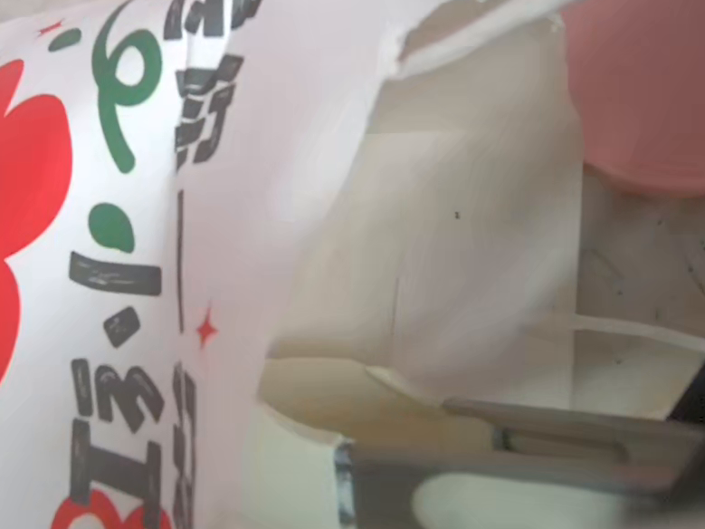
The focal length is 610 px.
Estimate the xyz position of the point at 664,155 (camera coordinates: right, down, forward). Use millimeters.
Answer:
(103, -37, 249)

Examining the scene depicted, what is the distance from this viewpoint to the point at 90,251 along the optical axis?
0.120m

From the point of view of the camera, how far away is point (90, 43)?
0.464ft

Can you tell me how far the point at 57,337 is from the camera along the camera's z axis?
0.386 ft

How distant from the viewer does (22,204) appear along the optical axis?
132mm

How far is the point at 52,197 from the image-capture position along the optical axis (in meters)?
0.129

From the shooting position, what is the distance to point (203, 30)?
0.419ft

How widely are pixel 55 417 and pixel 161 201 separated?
0.150ft

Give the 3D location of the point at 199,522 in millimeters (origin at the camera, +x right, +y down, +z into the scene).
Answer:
(-21, 32, 80)

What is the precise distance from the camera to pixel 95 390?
110 mm

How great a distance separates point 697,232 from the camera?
0.791 ft

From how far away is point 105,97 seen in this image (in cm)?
13.2

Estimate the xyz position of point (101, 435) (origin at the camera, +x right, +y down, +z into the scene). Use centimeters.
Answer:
(-4.7, 3.0, 10.7)
